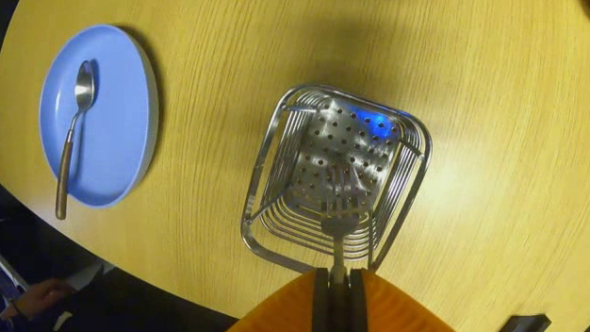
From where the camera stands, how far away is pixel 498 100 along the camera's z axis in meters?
0.20

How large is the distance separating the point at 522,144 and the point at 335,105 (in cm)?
15.6

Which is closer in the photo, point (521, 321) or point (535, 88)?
point (535, 88)

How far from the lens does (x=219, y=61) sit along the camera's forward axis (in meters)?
0.25

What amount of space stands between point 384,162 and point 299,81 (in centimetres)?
10.0

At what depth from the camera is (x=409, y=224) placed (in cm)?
24.2

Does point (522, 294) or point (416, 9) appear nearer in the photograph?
point (416, 9)

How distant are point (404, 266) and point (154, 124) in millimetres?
272

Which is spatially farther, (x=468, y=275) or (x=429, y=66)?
(x=468, y=275)

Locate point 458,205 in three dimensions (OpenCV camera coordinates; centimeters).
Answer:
(13.2, 3.8, 22.6)

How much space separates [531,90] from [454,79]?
67 mm

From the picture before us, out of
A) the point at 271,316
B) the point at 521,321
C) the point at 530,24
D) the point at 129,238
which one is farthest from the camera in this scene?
the point at 129,238

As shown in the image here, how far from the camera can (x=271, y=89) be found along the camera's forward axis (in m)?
0.25

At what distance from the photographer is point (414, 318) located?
90mm

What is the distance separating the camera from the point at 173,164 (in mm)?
284

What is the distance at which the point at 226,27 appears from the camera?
247 millimetres

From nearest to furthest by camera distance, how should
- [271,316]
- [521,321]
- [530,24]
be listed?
[271,316] < [530,24] < [521,321]

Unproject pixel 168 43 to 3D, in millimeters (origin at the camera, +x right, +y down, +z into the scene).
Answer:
(-129, -133, 264)

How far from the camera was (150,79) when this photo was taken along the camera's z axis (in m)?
0.25

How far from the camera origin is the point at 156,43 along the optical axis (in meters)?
0.27

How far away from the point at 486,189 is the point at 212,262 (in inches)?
10.61

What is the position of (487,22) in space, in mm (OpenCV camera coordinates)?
(149, -133, 185)
